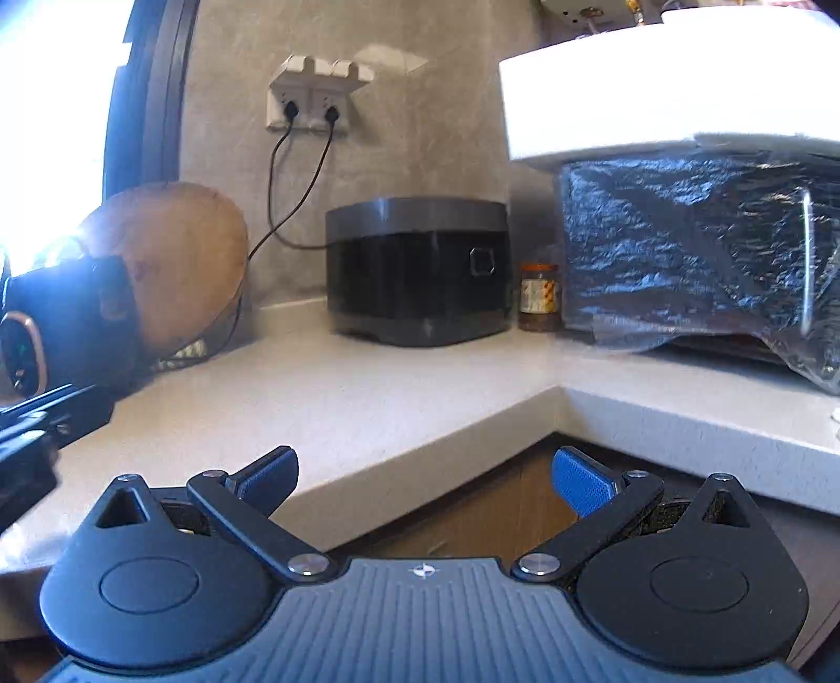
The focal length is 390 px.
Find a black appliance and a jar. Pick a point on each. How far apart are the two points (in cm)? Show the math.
Black appliance: at (418, 271), depth: about 54.5 cm
Jar: at (541, 290), depth: about 62.5 cm
Offset across the image: about 20.1 cm
Depth offset = 62.5 - 54.5 = 8.0 cm
Total distance = sqrt(offset across the image^2 + depth offset^2) = sqrt(20.1^2 + 8.0^2) = 21.6 cm
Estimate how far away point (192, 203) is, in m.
0.563
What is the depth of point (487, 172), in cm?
74.5
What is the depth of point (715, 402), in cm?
29.8
